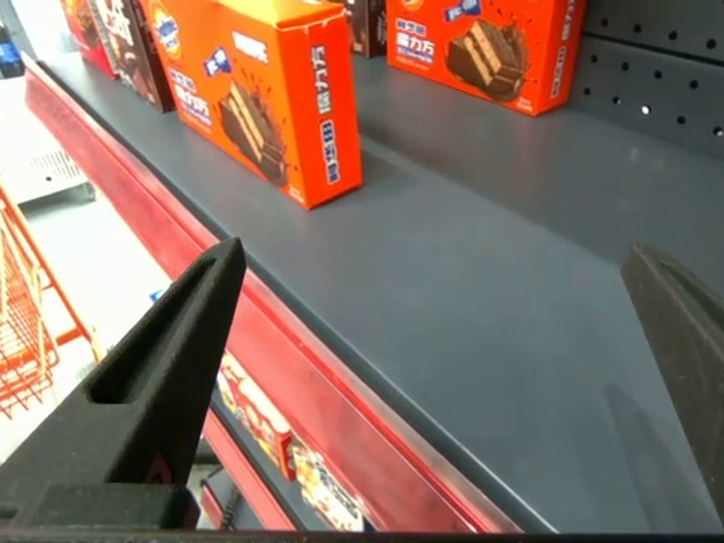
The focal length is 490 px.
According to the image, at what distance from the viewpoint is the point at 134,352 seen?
90mm

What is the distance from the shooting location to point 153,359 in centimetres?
9.1

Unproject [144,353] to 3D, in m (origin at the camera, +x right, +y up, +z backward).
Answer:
(-0.039, -0.015, -0.091)

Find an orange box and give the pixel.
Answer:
(261, 104)

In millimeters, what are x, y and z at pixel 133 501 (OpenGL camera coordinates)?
(-27, -28, -62)

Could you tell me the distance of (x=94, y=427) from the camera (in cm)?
7.4

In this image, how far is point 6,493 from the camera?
6.6 centimetres

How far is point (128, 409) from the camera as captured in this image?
77mm

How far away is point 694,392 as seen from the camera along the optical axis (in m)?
0.090

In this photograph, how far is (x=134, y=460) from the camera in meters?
0.073

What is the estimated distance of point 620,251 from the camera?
227 mm
